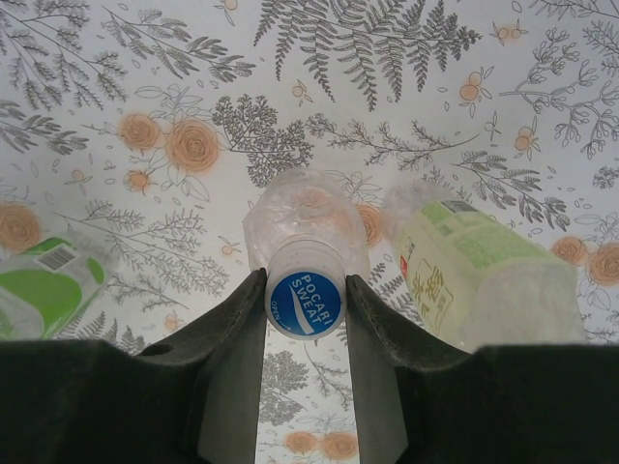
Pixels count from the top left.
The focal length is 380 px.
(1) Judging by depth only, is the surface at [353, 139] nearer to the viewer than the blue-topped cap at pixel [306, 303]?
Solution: No.
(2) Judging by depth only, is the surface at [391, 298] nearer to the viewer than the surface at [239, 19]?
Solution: No.
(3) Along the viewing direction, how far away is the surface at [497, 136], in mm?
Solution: 287 mm.
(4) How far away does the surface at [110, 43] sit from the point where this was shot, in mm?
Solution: 271 mm.
